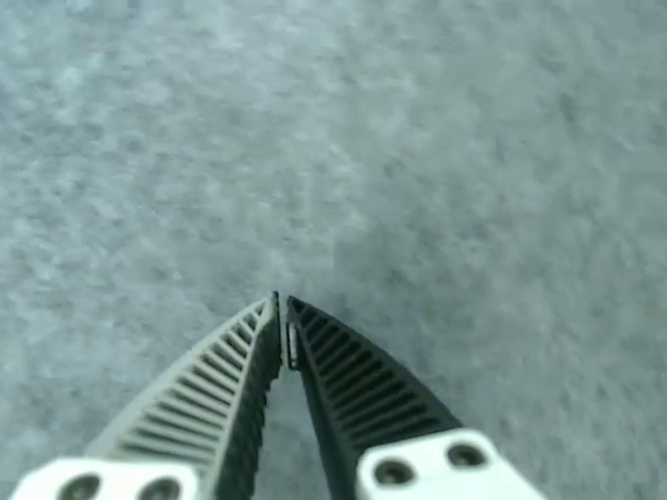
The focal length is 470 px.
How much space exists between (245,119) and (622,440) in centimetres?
18.1

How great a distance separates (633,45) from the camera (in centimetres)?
18.9

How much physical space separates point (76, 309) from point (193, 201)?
43 mm

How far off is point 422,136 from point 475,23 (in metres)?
0.048

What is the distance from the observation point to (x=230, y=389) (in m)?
0.093

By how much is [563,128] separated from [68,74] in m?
0.166

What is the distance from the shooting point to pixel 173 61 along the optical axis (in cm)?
13.8

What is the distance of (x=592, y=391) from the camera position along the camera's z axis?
6.93 inches

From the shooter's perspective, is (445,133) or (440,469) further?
(445,133)

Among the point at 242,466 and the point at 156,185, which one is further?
the point at 156,185

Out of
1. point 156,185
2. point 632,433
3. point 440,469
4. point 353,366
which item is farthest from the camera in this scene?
point 632,433

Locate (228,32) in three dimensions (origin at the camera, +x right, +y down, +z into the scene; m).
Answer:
(-0.032, -0.066, 0.142)

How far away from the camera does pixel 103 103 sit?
132 mm

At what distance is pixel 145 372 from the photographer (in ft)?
0.433

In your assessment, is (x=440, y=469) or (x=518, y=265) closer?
(x=440, y=469)

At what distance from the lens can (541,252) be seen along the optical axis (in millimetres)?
171

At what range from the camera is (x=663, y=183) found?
190mm

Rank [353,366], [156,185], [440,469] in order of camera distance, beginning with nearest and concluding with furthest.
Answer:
[440,469], [353,366], [156,185]

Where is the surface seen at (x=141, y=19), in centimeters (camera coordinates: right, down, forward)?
(-5.5, -6.7, 13.5)

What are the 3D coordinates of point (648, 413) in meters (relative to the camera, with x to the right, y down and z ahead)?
(0.124, 0.063, 0.185)

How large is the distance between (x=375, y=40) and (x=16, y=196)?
0.117 metres

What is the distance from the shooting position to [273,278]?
14.3 centimetres

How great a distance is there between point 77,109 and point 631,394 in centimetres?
21.5
